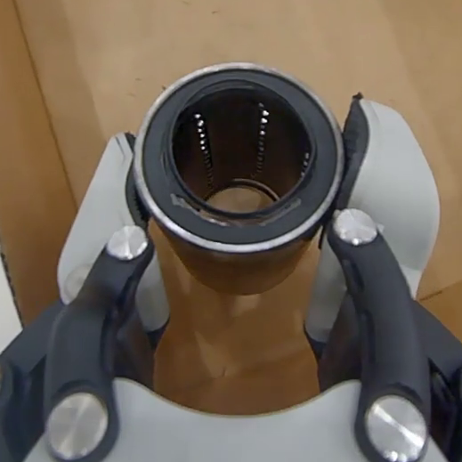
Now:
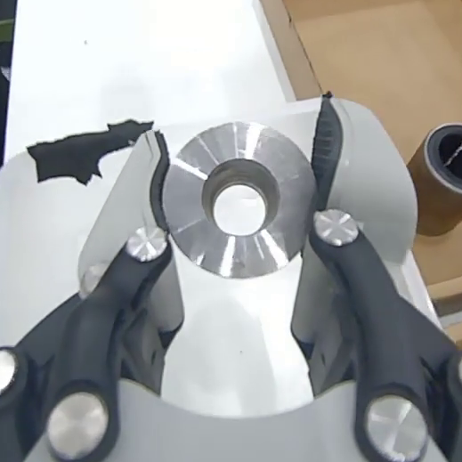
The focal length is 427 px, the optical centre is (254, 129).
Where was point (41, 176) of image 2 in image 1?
out of view
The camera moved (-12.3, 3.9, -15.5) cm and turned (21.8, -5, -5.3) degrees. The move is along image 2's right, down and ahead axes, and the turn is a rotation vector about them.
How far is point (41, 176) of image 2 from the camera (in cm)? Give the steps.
In image 1: out of view, so can't triangulate
Depth ≈ 23.4 cm
